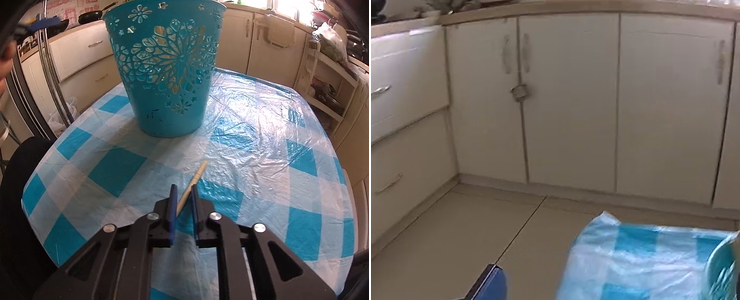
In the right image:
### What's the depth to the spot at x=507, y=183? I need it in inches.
55.7

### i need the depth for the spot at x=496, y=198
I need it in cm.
140.2

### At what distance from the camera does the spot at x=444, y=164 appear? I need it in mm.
1393

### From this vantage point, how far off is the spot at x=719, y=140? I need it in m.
0.992

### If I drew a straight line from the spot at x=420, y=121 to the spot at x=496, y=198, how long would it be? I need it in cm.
46.6

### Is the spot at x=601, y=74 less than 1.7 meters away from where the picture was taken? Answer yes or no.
yes

